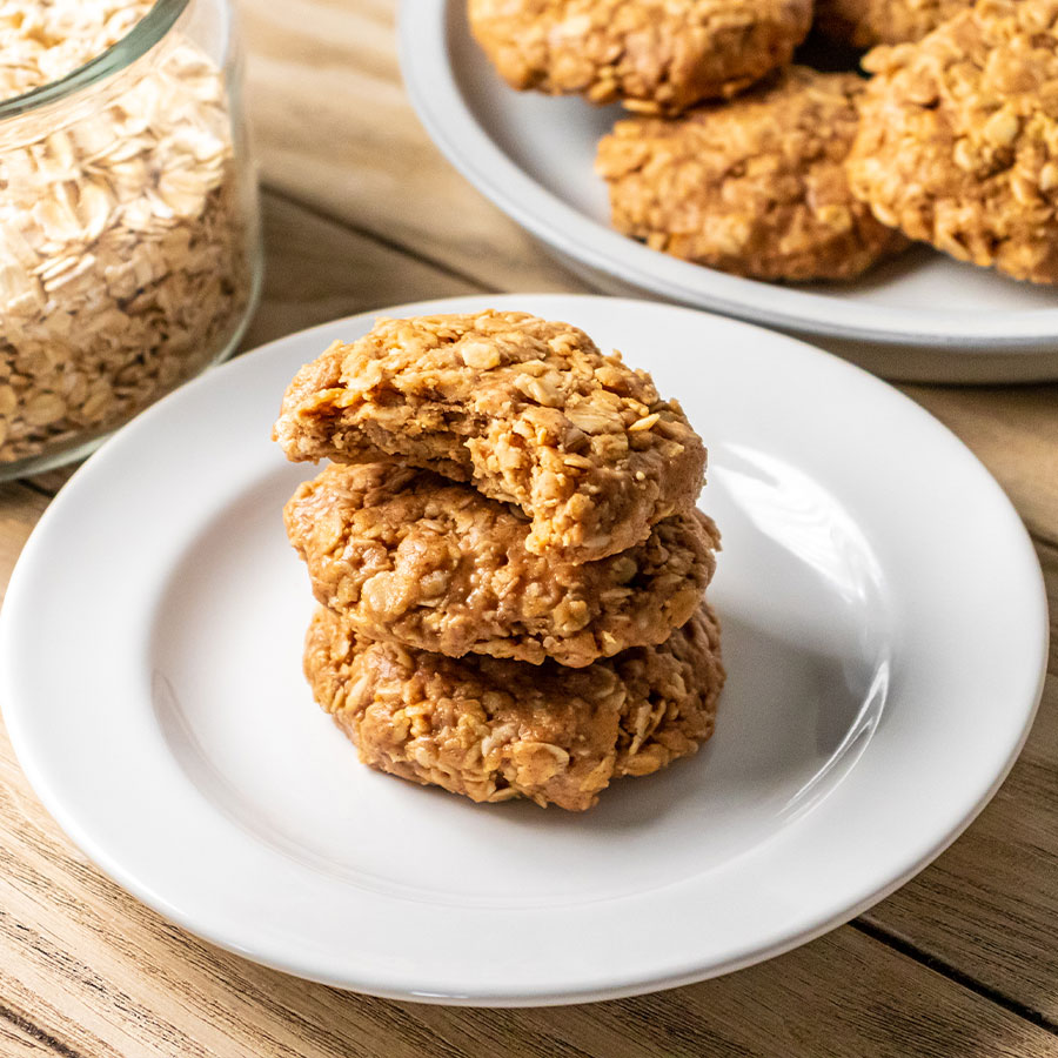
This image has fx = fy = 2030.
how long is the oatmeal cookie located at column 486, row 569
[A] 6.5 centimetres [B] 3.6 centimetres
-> A
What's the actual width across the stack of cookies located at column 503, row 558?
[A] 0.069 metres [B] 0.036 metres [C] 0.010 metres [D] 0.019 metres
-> A
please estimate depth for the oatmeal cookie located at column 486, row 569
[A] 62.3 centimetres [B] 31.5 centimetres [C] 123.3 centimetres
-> B
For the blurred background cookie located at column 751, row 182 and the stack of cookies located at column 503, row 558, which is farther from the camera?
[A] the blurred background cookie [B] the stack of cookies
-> A
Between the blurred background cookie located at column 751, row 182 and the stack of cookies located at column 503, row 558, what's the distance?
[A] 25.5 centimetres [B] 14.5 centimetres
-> B
